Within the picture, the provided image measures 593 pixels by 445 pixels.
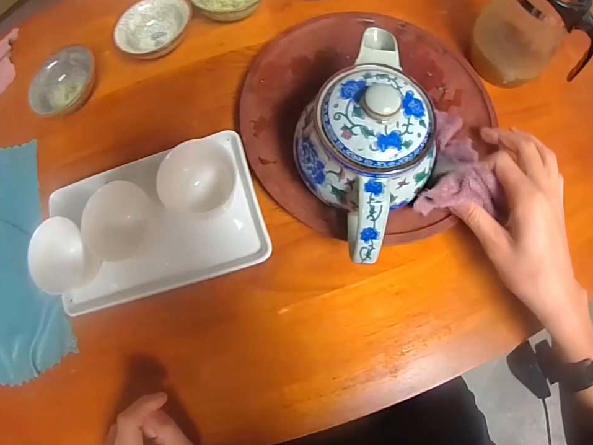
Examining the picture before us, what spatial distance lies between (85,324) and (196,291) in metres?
0.12

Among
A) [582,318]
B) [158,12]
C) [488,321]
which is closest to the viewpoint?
[582,318]

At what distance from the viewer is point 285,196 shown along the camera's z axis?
12.53 inches

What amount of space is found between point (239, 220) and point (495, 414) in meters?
1.09

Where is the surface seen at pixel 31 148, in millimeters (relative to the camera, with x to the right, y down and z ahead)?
(-299, -78, 347)

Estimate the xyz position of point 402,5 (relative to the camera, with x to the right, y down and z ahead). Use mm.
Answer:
(123, -257, 387)

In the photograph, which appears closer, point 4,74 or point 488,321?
point 488,321

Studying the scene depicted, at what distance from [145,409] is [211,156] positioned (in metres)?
0.21

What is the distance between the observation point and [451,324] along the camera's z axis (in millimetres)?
312

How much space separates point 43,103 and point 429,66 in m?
0.42

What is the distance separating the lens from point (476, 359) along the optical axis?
0.999 ft

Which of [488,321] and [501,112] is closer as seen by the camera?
[488,321]

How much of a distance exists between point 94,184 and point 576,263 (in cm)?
47.1

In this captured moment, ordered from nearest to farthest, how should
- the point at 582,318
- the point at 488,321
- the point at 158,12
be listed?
the point at 582,318, the point at 488,321, the point at 158,12

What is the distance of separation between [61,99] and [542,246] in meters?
0.49

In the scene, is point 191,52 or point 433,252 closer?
point 433,252

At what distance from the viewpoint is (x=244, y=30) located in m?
0.38

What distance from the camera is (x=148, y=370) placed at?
30.3 cm

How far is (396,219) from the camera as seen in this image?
1.023 ft

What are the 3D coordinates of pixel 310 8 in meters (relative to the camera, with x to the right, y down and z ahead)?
(0.013, -0.244, 0.387)

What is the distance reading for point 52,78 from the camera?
0.34m

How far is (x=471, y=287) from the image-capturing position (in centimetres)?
31.9

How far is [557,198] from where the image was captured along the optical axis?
26.1cm
